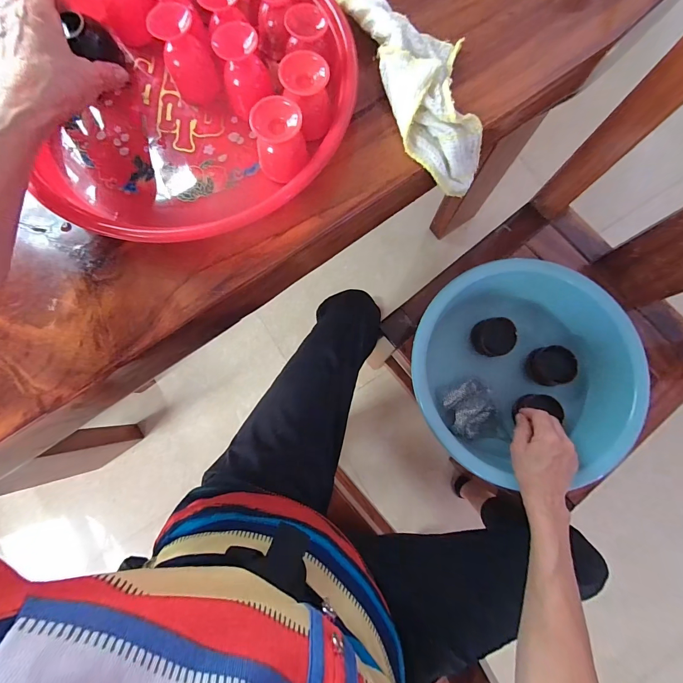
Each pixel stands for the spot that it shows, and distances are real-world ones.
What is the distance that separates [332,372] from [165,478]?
2.484ft

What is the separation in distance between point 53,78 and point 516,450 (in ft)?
1.93

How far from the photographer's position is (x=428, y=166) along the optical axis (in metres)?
0.32

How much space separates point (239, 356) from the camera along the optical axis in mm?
1036

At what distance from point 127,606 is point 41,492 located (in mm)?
1141

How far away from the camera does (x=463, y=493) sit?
0.91 meters

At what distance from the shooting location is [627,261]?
22.37 inches

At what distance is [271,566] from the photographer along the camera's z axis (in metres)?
0.29

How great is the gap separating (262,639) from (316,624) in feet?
0.17

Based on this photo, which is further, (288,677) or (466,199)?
(466,199)

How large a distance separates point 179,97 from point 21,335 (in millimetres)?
262

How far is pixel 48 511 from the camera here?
100.5 centimetres

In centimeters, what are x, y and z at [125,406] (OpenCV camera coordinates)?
(-58.8, 17.7, 92.2)

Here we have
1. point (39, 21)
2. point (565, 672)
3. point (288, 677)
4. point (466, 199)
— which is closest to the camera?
point (288, 677)

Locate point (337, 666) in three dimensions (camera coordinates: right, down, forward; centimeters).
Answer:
(-0.3, 21.5, 22.4)

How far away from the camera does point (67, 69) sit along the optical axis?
0.853ft

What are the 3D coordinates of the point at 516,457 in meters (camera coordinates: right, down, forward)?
(0.228, 0.151, 0.441)

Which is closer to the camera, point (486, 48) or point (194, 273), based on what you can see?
point (194, 273)

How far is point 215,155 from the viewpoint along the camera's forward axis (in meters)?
0.32

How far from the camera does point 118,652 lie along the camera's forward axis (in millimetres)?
163

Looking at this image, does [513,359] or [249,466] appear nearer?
[249,466]

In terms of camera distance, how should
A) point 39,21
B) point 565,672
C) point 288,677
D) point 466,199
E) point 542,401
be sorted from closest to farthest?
1. point 288,677
2. point 39,21
3. point 565,672
4. point 542,401
5. point 466,199

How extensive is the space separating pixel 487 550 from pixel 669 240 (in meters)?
0.54
